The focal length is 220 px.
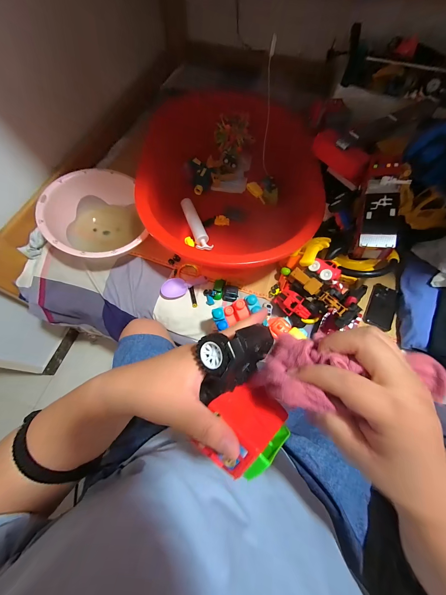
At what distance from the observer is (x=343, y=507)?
42.2 centimetres

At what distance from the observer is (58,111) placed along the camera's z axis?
0.784m

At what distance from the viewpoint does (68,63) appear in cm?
74.3

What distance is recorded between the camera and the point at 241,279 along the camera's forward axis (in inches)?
27.57

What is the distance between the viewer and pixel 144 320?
0.637 metres

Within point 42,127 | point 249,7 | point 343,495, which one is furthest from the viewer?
point 249,7

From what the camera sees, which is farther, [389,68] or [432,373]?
[389,68]

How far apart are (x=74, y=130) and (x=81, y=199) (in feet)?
1.217

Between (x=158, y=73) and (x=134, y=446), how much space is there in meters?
1.343

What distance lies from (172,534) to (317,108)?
1.200 m

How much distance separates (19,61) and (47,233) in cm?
52.4

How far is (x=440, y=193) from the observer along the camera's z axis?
626mm

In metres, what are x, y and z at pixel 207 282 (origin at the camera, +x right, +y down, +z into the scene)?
(-0.048, -0.046, 0.708)

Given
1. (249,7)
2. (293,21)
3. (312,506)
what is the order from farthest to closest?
(249,7), (293,21), (312,506)

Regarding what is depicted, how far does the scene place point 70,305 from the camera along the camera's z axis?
0.701 metres

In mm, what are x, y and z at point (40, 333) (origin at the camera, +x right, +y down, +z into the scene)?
(-764, 151, 939)

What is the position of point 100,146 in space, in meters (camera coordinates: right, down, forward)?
(-0.520, -0.639, 0.952)

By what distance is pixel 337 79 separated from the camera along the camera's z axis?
35.36 inches

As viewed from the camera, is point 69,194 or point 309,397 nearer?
point 309,397

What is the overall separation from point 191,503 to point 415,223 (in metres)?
0.900

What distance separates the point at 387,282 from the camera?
719mm

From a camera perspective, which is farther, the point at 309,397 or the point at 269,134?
the point at 269,134

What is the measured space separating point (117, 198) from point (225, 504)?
84.8cm
